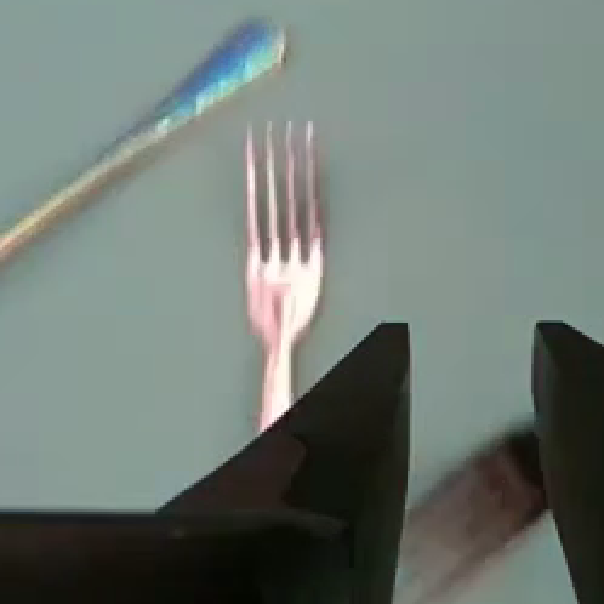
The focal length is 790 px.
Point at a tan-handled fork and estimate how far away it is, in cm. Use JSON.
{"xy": [282, 272], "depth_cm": 24.6}
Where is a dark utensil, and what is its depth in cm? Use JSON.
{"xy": [481, 508], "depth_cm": 22.3}
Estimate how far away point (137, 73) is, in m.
0.27
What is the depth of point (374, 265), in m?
0.25
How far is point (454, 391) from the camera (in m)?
0.23
